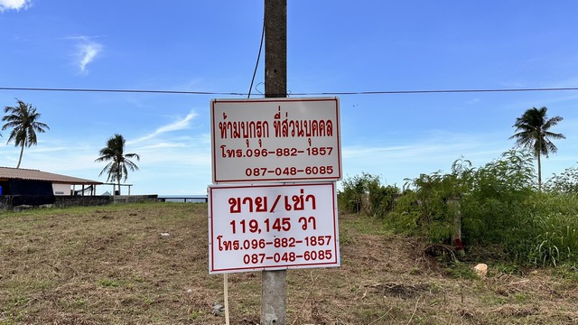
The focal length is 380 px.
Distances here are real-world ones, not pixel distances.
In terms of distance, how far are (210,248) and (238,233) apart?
20cm

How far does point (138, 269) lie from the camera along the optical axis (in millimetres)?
6242

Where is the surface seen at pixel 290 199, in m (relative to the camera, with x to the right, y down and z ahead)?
(0.01, 0.24, 2.49)

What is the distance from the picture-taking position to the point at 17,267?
6129mm

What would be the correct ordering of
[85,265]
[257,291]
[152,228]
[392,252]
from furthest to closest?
[152,228], [392,252], [85,265], [257,291]

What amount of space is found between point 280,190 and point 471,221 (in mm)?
5502

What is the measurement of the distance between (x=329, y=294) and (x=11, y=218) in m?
13.0

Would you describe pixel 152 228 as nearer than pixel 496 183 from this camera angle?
No

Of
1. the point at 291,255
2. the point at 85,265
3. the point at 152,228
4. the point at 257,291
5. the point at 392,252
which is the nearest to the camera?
the point at 291,255

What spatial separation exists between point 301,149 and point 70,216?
13.8m

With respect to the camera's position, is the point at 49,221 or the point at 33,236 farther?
the point at 49,221

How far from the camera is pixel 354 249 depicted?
7.77 m

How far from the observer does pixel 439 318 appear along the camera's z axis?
4035 millimetres

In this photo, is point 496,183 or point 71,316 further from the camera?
point 496,183

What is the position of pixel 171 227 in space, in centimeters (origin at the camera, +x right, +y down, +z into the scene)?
(-324, 180, 1039)

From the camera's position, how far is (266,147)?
8.24 ft

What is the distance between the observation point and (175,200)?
102 ft

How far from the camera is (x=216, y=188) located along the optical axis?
2.43 metres

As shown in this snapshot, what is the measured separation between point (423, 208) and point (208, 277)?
4.32m

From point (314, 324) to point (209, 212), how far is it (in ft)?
6.63

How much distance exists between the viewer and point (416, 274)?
6.21 meters

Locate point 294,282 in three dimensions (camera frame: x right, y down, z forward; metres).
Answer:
(0.09, 1.75, 5.54)

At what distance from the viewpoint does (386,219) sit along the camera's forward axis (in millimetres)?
11117
